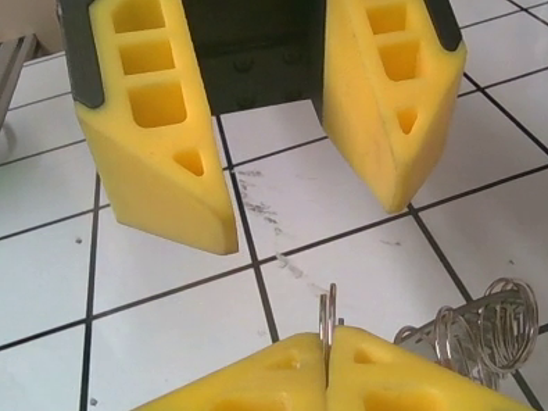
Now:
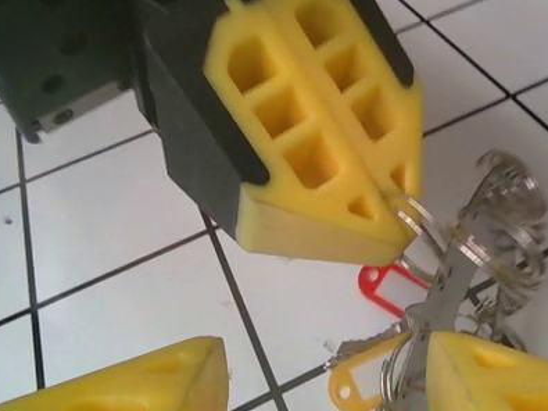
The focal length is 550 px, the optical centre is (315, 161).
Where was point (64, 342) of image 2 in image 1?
[110, 352]
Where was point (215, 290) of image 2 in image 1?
[252, 319]
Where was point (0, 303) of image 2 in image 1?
[59, 312]
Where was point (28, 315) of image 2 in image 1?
[82, 325]
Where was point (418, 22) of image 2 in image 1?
[473, 90]
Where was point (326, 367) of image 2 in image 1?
hidden
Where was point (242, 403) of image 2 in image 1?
out of view
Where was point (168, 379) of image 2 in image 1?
on the gripper
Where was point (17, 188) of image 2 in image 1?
[90, 213]
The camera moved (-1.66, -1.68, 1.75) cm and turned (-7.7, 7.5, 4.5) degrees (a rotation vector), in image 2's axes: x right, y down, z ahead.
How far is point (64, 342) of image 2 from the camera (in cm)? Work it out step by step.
In image 1: (110, 352)
Lens distortion: small
With the camera's turn undone = (110, 352) rotated by (7.7, -7.5, -4.5) degrees = (47, 299)
Shift in y = 299 - 342 = -43 px
Pixels from centre = 299 - 161 = 138 px
Depth = (focal length × move down - pixels from centre × move ahead) / shift = (550 × (-1.68) - 138 × 1.75) / (-43) = (-924 - 241.5) / (-43) = -1165.5 / (-43) = 27.1 cm
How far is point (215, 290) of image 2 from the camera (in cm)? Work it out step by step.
In image 1: (252, 319)
Lens distortion: small
With the camera's turn undone = (252, 319) rotated by (7.7, -7.5, -4.5) degrees = (190, 251)
Shift in y = 251 - 290 = -39 px
Pixels from centre = 251 - 161 = 90 px
Depth = (focal length × move down - pixels from centre × move ahead) / shift = (550 × (-1.68) - 90 × 1.75) / (-39) = (-924 - 157.5) / (-39) = -1081.5 / (-39) = 27.7 cm
